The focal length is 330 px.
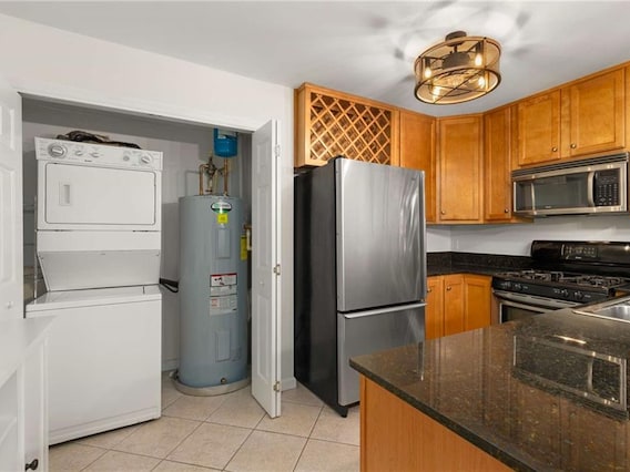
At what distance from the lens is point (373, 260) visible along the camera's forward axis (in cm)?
220

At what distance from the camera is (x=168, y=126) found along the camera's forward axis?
9.45 feet

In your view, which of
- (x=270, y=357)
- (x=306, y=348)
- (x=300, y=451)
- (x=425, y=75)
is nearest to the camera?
(x=425, y=75)

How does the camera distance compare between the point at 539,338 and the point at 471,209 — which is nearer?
the point at 539,338

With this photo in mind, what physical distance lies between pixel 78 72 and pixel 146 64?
38 centimetres

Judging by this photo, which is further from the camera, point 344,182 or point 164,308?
point 164,308

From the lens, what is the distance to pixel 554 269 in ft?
8.92

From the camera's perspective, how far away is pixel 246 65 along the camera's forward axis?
2.24 metres

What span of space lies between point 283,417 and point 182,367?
923 mm

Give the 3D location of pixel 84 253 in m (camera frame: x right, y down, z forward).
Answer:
(-1.40, 0.10, 2.00)

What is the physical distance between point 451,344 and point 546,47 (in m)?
1.98

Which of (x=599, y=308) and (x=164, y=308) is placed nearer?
(x=599, y=308)

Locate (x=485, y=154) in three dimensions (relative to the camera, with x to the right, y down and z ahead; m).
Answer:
(1.59, -0.76, 3.03)

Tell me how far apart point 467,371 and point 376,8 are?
169 cm

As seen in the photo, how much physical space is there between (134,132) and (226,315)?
1.72 m

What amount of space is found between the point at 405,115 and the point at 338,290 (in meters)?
1.83

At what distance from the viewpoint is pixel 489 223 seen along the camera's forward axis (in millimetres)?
3051

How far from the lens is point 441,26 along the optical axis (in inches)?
69.0

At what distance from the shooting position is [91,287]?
2.15 meters

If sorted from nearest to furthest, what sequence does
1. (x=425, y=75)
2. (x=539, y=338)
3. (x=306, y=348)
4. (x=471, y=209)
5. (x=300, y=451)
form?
(x=539, y=338) → (x=425, y=75) → (x=300, y=451) → (x=306, y=348) → (x=471, y=209)

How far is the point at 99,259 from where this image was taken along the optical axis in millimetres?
2065

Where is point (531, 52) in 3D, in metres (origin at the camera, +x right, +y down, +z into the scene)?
(1.35, -1.14, 2.01)

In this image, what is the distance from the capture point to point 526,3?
1.57 meters
